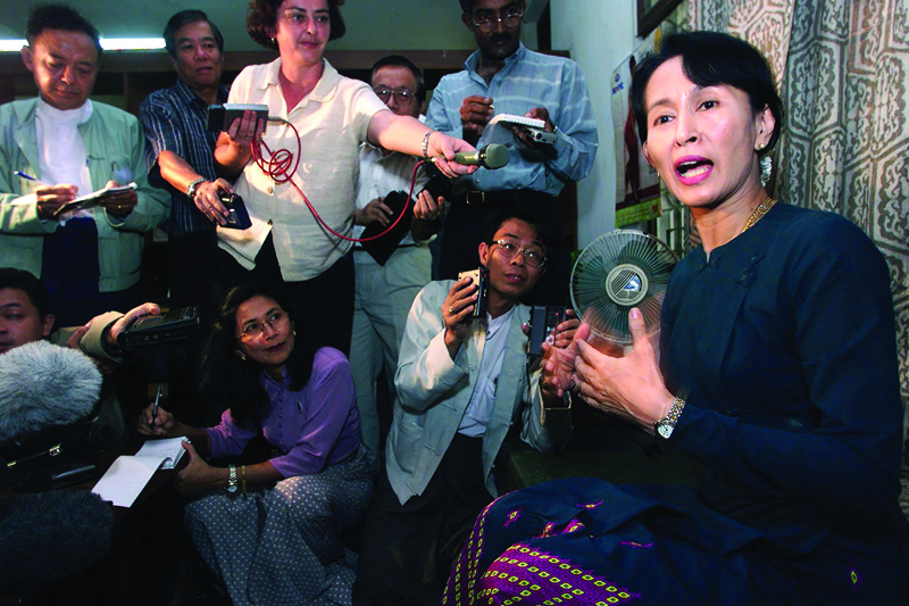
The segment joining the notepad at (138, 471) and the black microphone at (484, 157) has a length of 4 feet.
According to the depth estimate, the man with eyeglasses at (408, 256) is 8 feet from the camera.
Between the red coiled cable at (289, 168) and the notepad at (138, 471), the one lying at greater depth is the red coiled cable.
